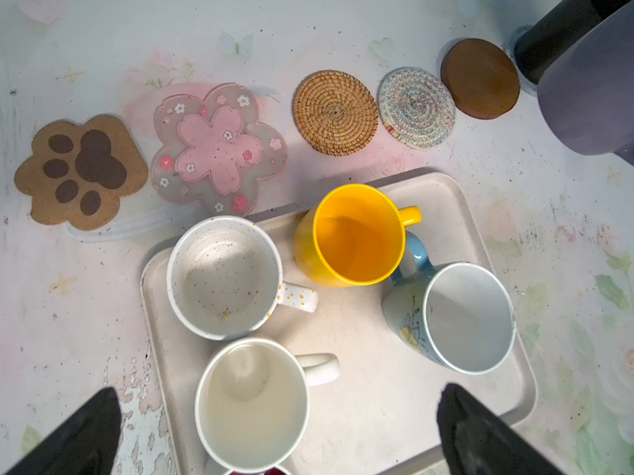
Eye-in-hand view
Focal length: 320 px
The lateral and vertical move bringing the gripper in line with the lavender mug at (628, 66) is 0.21 meters right and 0.07 meters up.
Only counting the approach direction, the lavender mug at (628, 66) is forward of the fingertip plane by 0.15 meters.
